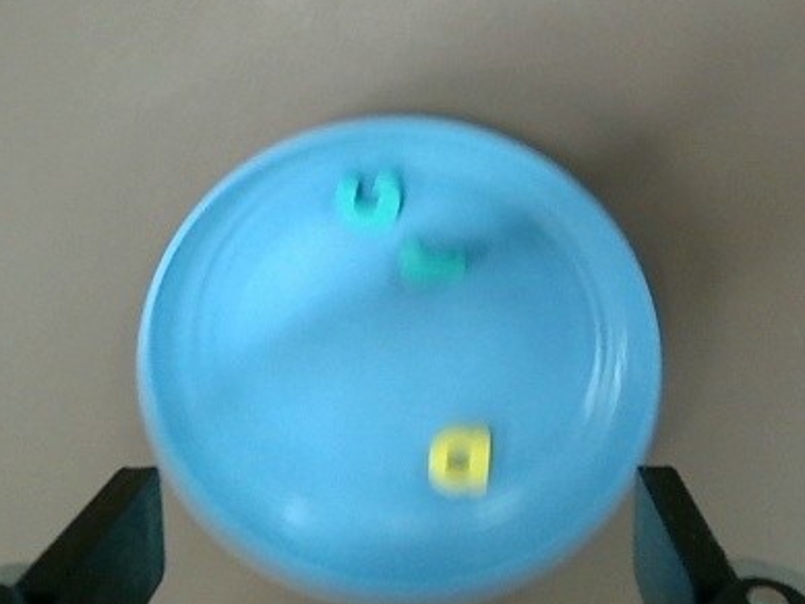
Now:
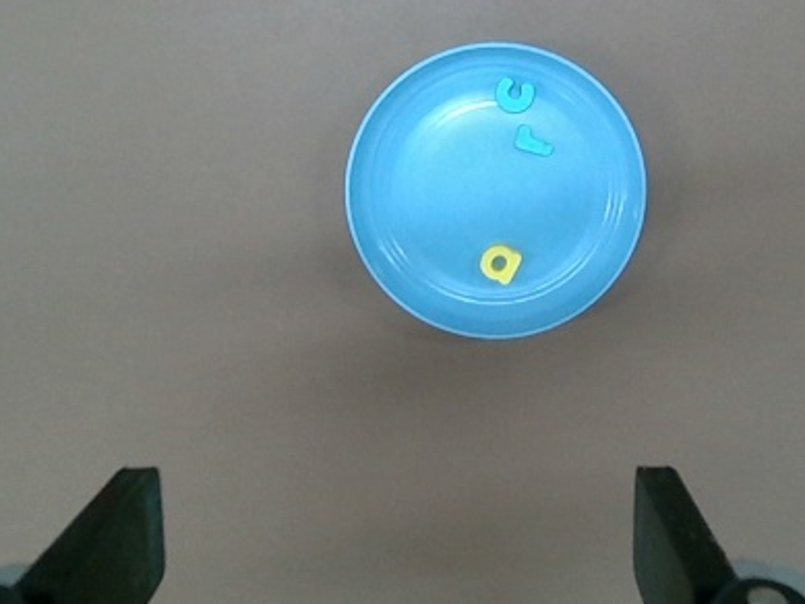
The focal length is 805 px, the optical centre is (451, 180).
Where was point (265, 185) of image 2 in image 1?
[56, 468]
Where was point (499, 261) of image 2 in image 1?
[459, 461]
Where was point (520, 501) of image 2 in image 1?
out of view
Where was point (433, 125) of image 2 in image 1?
[265, 294]
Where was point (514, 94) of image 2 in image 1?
[366, 199]
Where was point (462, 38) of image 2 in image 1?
[254, 139]
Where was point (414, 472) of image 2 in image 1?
out of view
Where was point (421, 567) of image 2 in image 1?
out of view
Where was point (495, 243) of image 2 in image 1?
[439, 435]
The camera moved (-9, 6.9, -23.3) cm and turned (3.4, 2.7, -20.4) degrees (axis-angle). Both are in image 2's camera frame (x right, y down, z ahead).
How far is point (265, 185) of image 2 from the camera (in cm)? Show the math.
In image 1: (56, 468)
Lens distortion: small
Corrected for the turn = (56, 468) rotated by (-3.4, -2.7, 20.4) degrees = (-88, 359)
Disparity in x = -88 - 265 = -353 px
Pixels from centre = -88 - 451 = -539 px
Depth = (focal length × move right - pixels from centre × move ahead) / disparity = (805 × (-9) - (-539) × (-23.3)) / (-353) = (-7245 - 12558.7) / (-353) = -19803.7 / (-353) = 56.1 cm
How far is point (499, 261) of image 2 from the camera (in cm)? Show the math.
In image 1: (459, 461)
Lens distortion: small
Corrected for the turn = (459, 461) rotated by (-3.4, -2.7, 20.4) degrees = (312, 494)
Disparity in y = 494 - 261 = 233 px
Pixels from centre = 494 - 180 = 314 px
Depth = (focal length × move down - pixels from centre × move ahead) / disparity = (805 × 6.9 - 314 × (-23.3)) / 233 = (5554.5 - (-7316.2)) / 233 = 12870.7 / 233 = 55.2 cm
